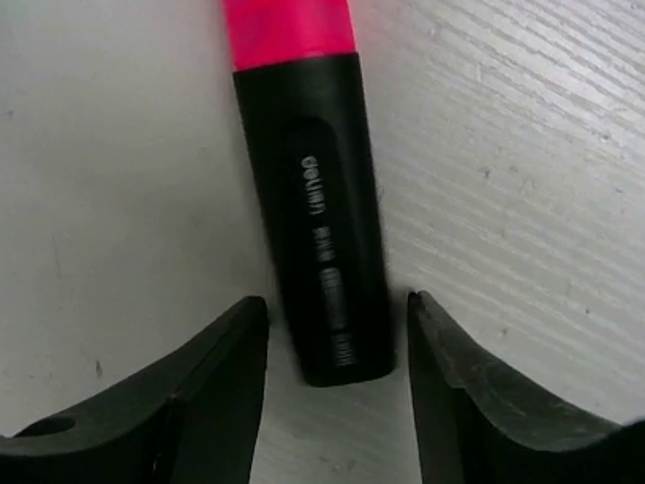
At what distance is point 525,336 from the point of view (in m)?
0.15

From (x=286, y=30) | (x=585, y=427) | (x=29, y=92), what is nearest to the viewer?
(x=585, y=427)

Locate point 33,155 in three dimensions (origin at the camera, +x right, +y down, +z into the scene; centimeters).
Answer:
(-6.9, -2.1, 15.2)

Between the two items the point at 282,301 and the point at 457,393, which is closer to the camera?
the point at 457,393

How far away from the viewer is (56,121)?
0.15 metres

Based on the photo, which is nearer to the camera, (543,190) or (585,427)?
(585,427)

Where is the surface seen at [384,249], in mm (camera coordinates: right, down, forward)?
(15, 2, 150)

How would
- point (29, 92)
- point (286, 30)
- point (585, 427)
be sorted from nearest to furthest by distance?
point (585, 427)
point (286, 30)
point (29, 92)

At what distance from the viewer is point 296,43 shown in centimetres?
12.8

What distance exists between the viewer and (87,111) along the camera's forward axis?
149mm

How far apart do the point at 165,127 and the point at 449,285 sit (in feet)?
0.25

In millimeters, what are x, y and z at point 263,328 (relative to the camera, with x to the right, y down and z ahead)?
(-13, 19, 139)

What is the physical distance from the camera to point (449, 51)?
141mm

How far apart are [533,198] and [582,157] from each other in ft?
0.05

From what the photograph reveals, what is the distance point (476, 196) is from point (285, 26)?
0.06 meters

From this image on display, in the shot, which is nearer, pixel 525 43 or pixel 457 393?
pixel 457 393

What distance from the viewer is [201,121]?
0.15 metres

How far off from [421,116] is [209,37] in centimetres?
5.2

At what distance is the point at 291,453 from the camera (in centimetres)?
16.2

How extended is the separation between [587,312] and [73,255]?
0.13 m

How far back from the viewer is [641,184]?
0.14 m

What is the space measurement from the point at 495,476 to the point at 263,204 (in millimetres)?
97

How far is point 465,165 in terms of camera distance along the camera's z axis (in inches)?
5.73
